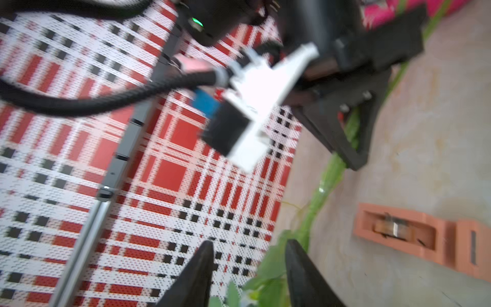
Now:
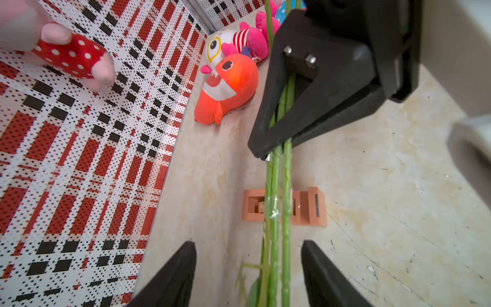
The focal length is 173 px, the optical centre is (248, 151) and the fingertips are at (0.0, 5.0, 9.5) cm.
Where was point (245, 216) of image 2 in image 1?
[359, 231]
